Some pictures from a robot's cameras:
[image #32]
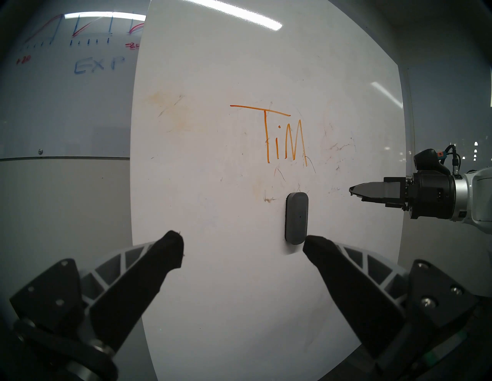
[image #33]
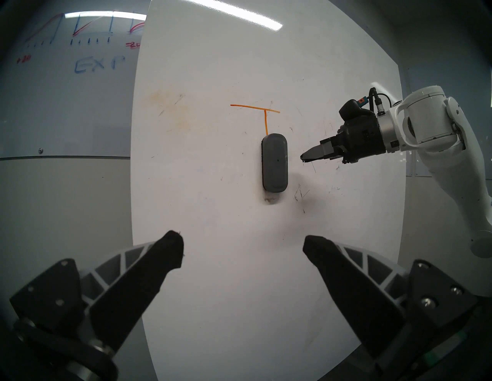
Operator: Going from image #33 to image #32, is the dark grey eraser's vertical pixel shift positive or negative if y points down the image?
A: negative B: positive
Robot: B: positive
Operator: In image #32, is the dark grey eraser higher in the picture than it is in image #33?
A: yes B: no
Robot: B: no
